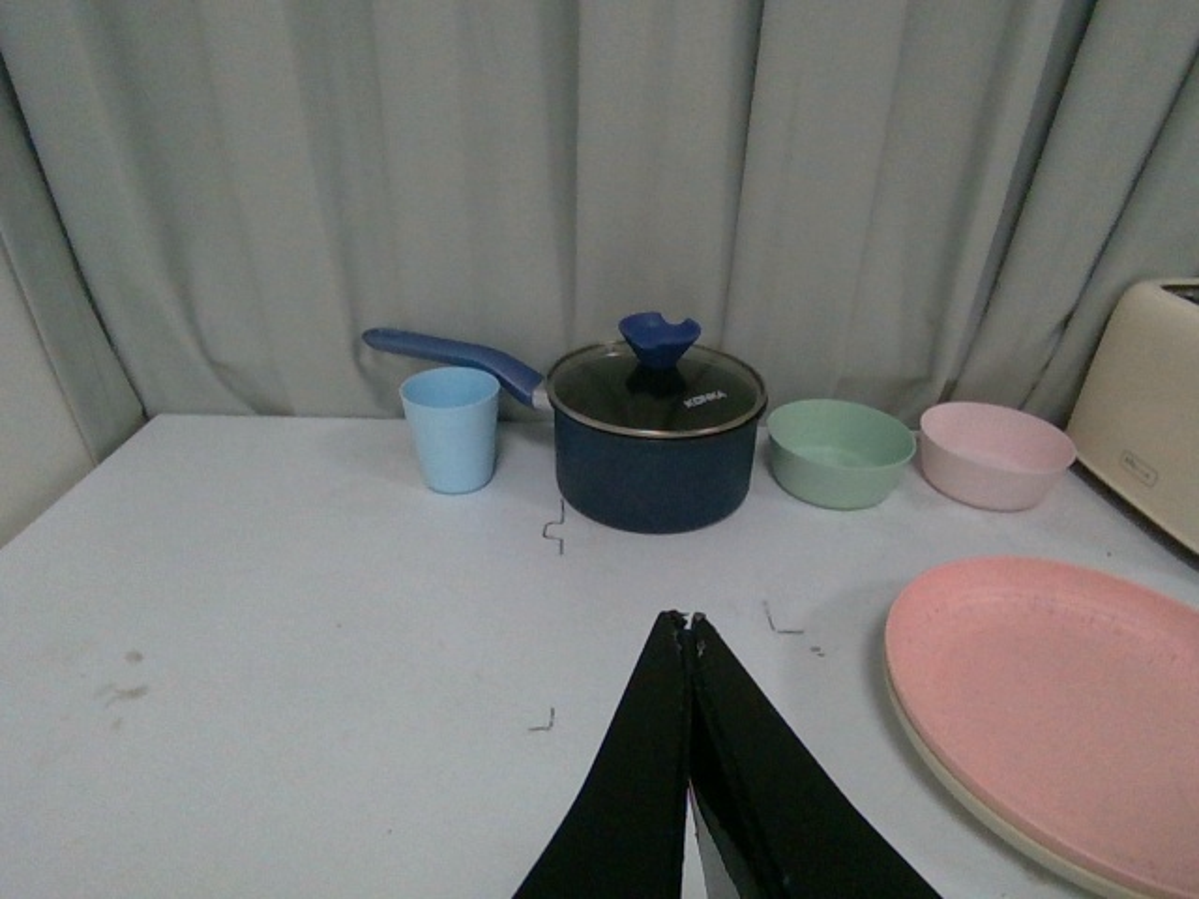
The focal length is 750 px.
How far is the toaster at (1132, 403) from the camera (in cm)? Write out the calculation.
Actual size ≈ 17.5 cm
Opposite edges: (1132, 287), (1132, 504)
Size in pixels = 504 − 287 = 217 px
Depth = focal length × actual size ÷ size in pixels = 750 × 17.5 ÷ 217 = 60.5 cm
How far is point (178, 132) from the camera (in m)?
0.555
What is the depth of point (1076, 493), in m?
0.626
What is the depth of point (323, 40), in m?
0.521
